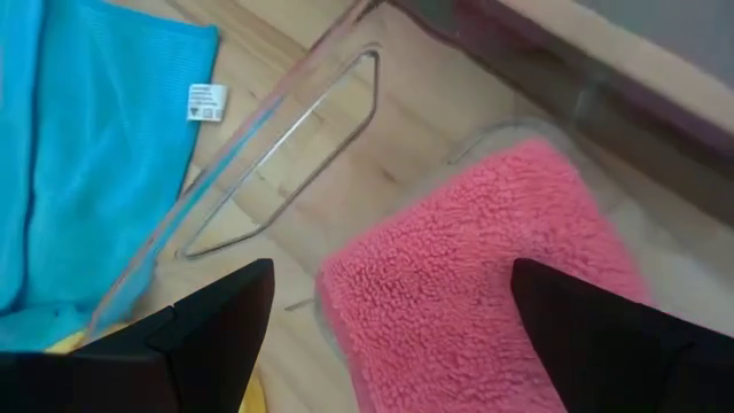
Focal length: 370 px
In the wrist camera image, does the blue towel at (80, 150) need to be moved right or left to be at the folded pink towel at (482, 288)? right
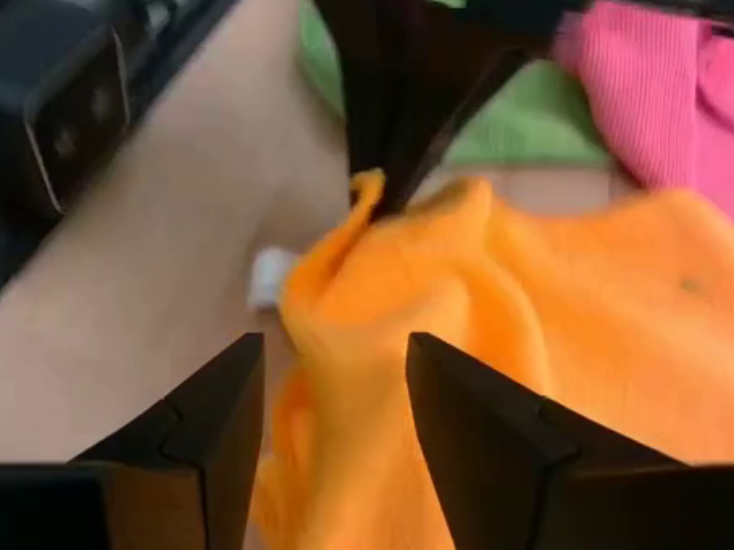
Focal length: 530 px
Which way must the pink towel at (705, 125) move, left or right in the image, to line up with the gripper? left
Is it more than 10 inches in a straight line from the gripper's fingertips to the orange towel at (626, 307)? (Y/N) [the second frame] N
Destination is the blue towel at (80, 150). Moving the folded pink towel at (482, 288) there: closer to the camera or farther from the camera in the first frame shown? farther
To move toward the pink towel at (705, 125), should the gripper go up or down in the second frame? up
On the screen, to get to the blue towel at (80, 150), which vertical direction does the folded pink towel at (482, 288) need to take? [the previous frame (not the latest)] up
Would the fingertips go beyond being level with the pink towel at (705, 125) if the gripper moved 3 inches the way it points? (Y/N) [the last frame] N
